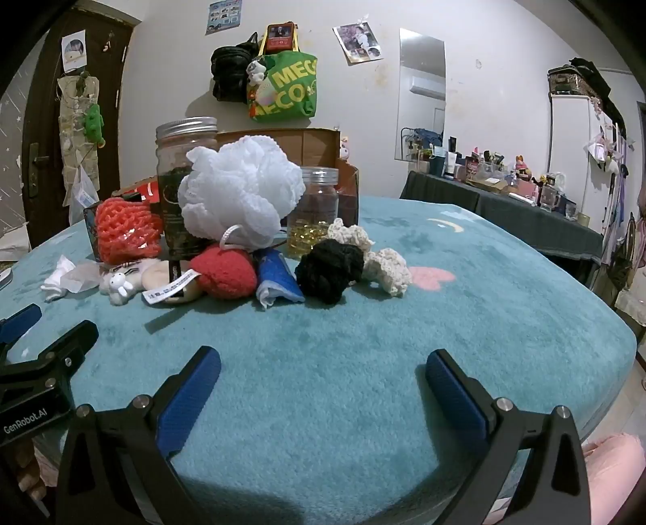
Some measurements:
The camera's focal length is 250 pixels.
**Out of the point at (397, 184) and the point at (475, 292), which one is the farther away?
1. the point at (475, 292) 2. the point at (397, 184)**
2

**The point at (457, 329) is how far from the camera?
1. 0.680 metres 2. 0.397 metres 3. 0.232 metres 4. 0.136 metres**
4

**Find the depth of the point at (112, 252).
1. 0.081 metres 2. 0.149 metres 3. 0.044 metres 4. 0.275 metres**
2

